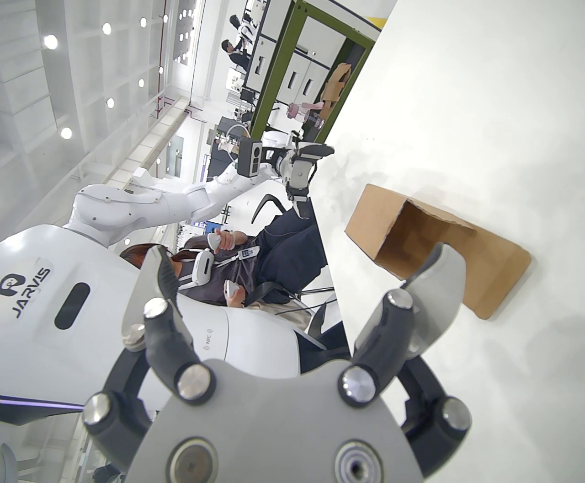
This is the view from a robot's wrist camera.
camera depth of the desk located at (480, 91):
9.7 in
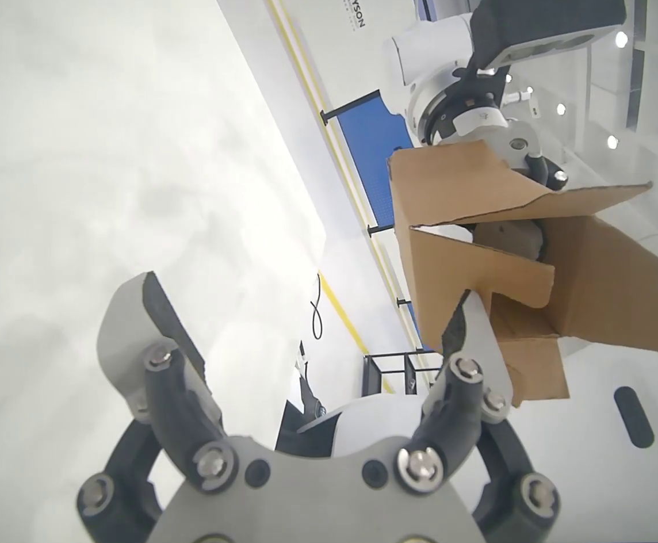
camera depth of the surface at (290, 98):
90.3 in
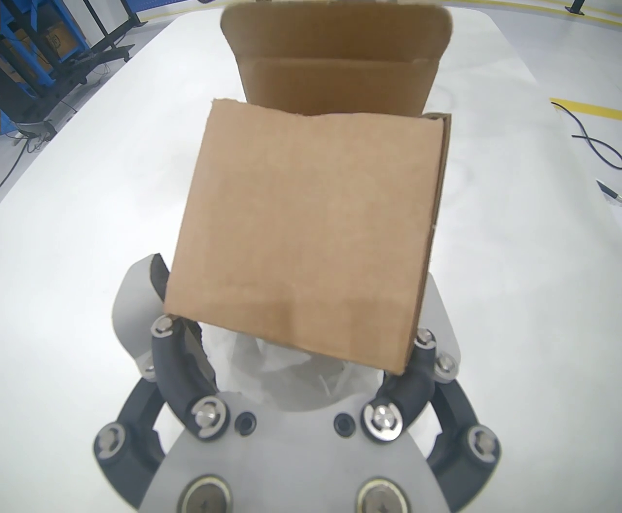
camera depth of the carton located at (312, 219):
3.1 in
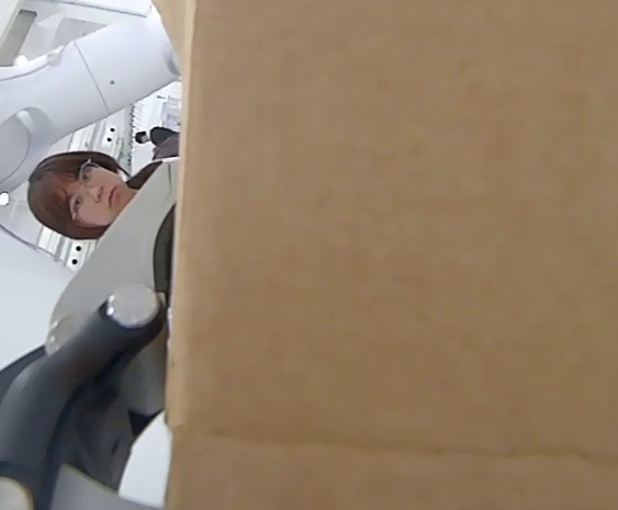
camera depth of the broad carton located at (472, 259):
2.6 in
